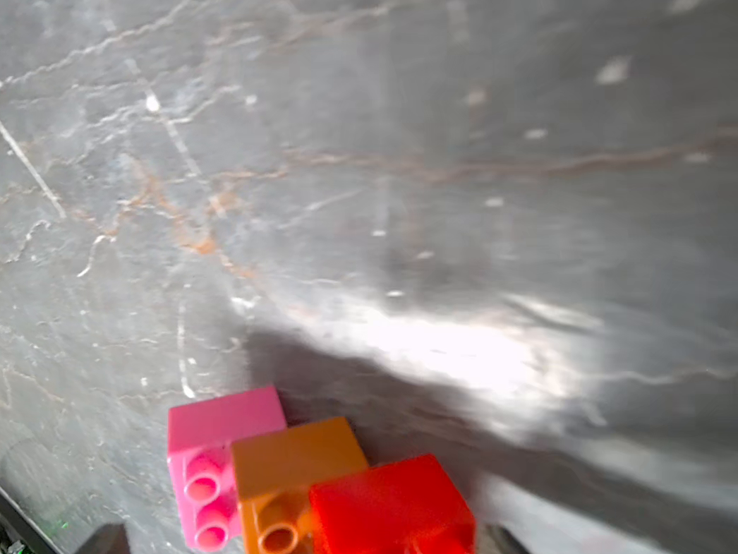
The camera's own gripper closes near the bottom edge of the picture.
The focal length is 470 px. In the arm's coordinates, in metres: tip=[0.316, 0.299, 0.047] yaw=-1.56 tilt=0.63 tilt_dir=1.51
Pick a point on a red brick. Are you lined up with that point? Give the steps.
Red brick: pixel (390, 512)
Where the gripper would land, going straight down: (334, 518)
Offset right in the image ≈ 0.009 m
Offset up in the image ≈ 0.003 m
Image right, in the arm's axes = (cos(yaw), sin(yaw)) = (cos(-1.56), sin(-1.56)) = (0.011, -1.000)
Image up, in the arm's axes = (-sin(yaw), cos(yaw)) = (1.000, 0.011)
Move = offset right · image right + offset up · image up = 0.009 · (0.011, -1.000) + 0.003 · (1.000, 0.011) = (0.003, -0.009) m
Goal = tip + move = (0.316, 0.299) + (0.003, -0.009) = (0.319, 0.290) m
Length of the move = √(0.003² + (-0.009)²) = 0.009 m
Lined up (within 0.02 m)? 0.009 < 0.02, so yes
